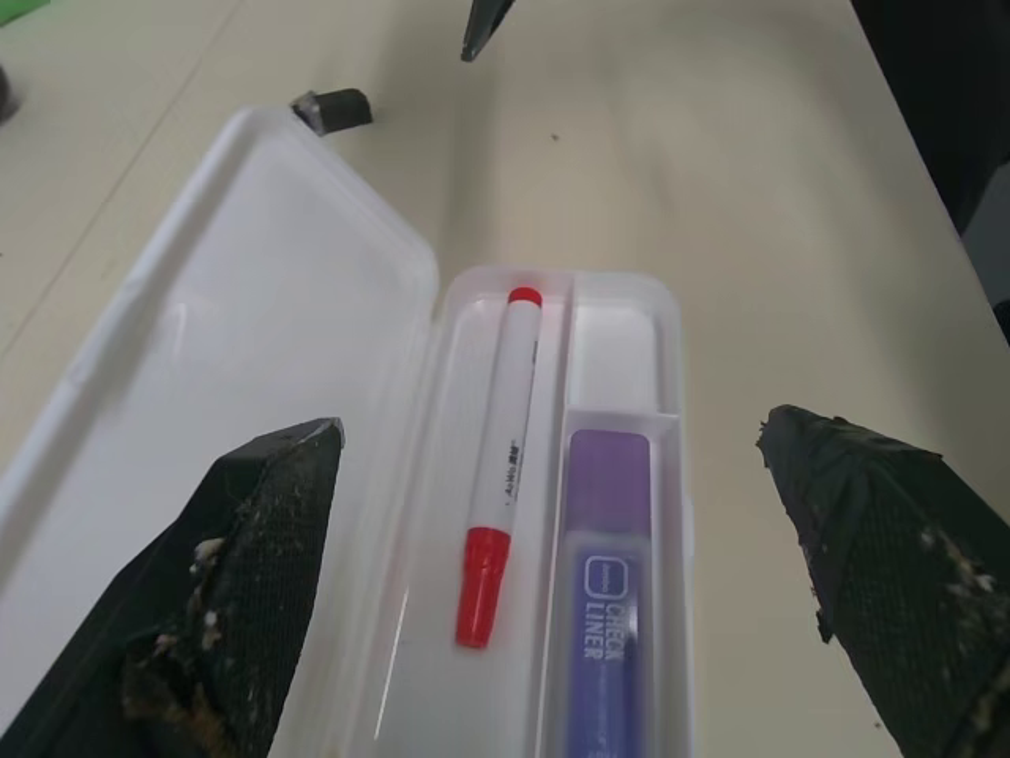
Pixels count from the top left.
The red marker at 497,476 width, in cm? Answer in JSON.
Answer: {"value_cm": 1.3}
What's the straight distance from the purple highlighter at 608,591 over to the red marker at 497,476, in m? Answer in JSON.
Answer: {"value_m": 0.049}
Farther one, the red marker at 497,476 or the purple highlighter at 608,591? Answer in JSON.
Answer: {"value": "red marker"}
